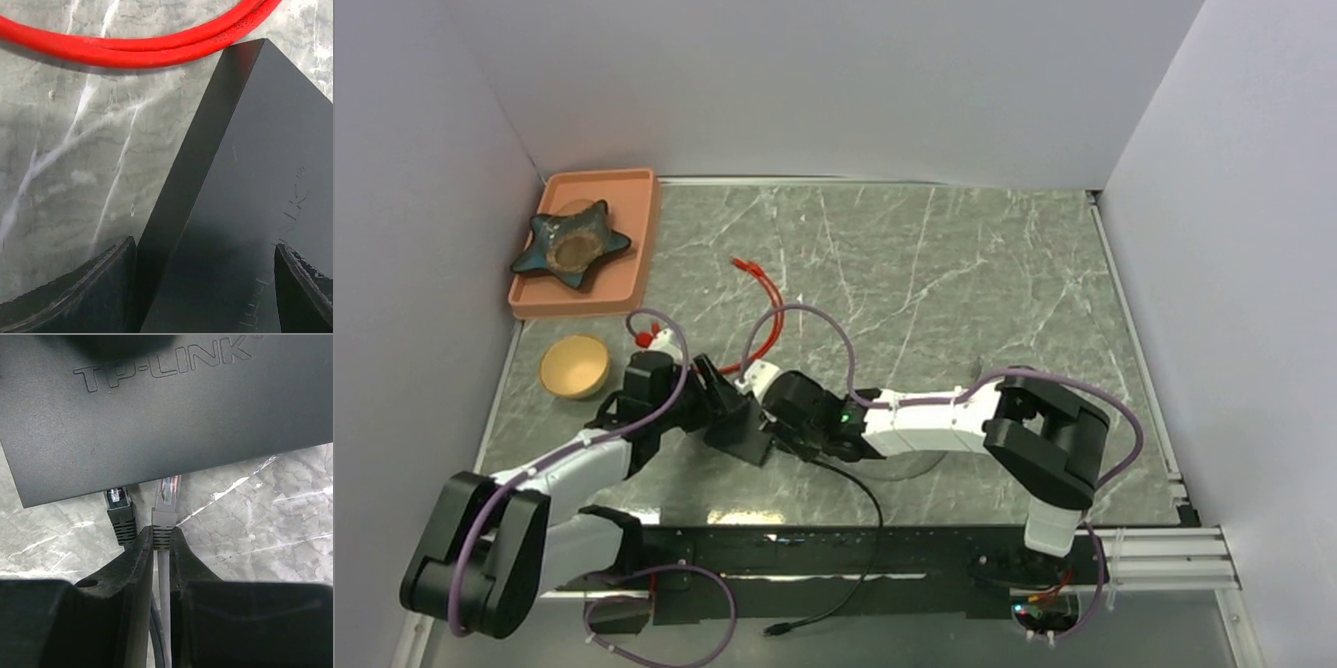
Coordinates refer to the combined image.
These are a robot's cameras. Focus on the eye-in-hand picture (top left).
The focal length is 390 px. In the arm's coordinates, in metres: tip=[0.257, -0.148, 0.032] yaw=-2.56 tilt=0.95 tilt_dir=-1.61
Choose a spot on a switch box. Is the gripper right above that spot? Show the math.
Switch box: pixel (271, 173)
Spot straight below the gripper: (205, 251)
Error right in the picture ≈ 0.030 m
Error up in the picture ≈ 0.029 m
Picture right, in the arm's axes = (cos(yaw), sin(yaw)) = (cos(-2.56), sin(-2.56)) = (-0.836, -0.549)
Picture up, in the arm's axes = (-sin(yaw), cos(yaw)) = (0.549, -0.836)
Move = error right × picture right + error up × picture up = 0.030 × (-0.836, -0.549) + 0.029 × (0.549, -0.836) = (-0.009, -0.041) m
Goal = tip + move = (0.257, -0.148) + (-0.009, -0.041) = (0.248, -0.189) m
Length of the move = √((-0.009)² + (-0.041)²) = 0.042 m
Lined up (within 0.02 m)? 0.042 ≥ 0.02, so no
